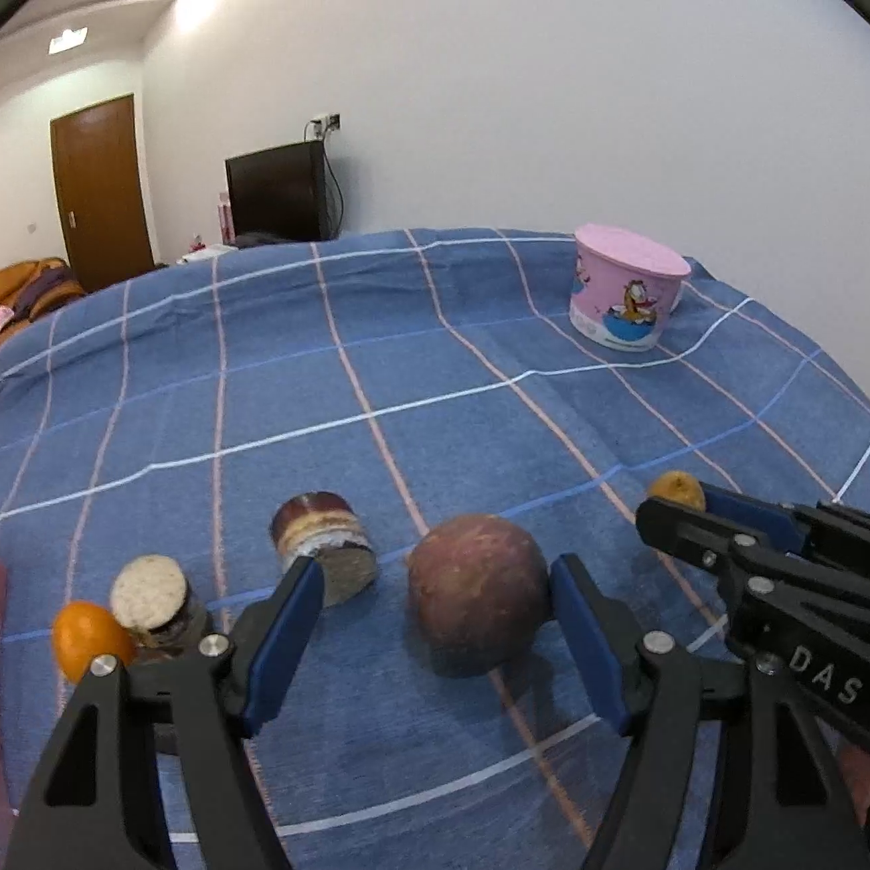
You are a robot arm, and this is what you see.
Suppose the black TV got nudged directly away from the round purple-brown fruit located at (x=478, y=572). Would it move to the right or left in the image?
left
From the middle of the image, which direction, right or left, should a sideways sweep go so that it reaches the border having never met the black TV?
right
Would a line sliding down from the top of the photo reach the black TV before the round purple-brown fruit located at (x=478, y=572)?
yes
If the robot shifts sideways to the camera's right, does it go away from or toward the pink tin located at (x=627, y=285)?
toward
If the gripper traveled in a straight line from the camera to each object, which trip would be shorter, the black TV or the round purple-brown fruit located at (x=478, y=572)?
the round purple-brown fruit
If I tell someone to run a cable straight from the camera to one object, which needs less cable, the round purple-brown fruit located at (x=478, y=572) or the black TV?
the round purple-brown fruit
